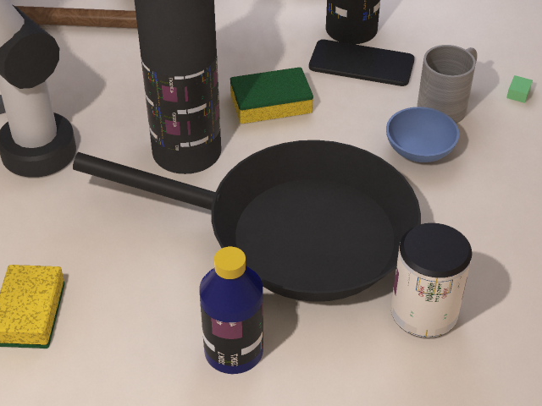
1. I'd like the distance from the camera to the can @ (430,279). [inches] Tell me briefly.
39.0 inches, roughly.
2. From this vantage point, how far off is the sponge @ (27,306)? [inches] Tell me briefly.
Roughly 41.6 inches.
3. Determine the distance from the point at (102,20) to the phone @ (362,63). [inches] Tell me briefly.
They're about 14.9 inches apart.
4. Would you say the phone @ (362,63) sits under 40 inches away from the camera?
Nope
